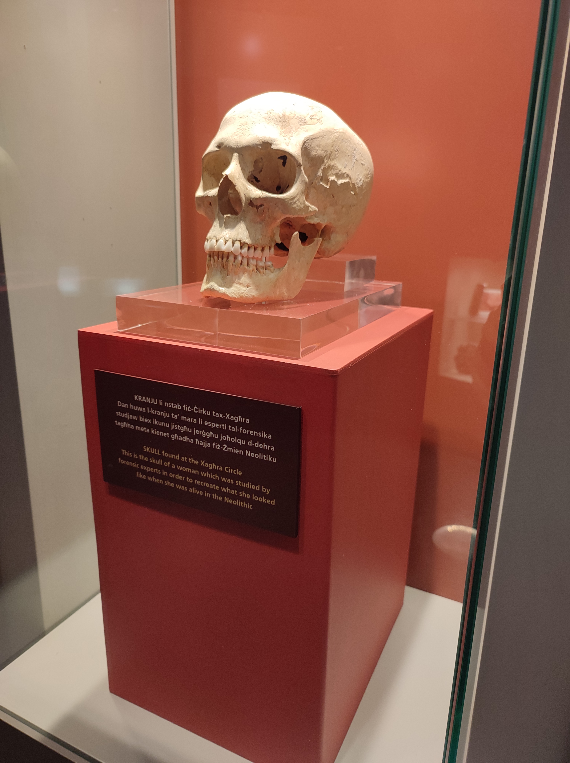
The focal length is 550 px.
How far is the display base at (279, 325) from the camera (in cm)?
54.1
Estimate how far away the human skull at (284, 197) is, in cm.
50.2
